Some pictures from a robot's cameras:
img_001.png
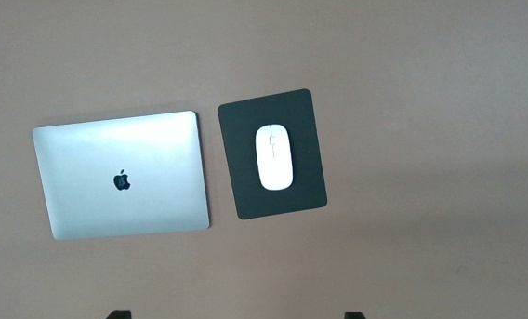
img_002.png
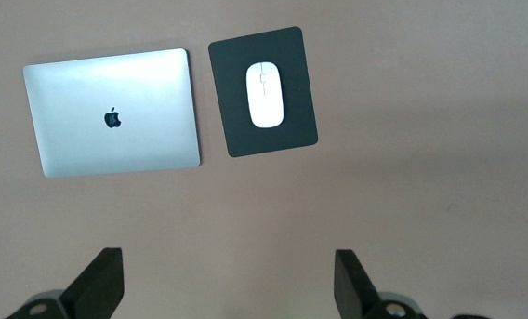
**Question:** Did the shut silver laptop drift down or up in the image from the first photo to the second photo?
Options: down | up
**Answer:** up

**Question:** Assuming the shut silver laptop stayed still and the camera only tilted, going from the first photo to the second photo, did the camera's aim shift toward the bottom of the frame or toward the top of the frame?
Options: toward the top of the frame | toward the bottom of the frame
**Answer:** toward the bottom of the frame

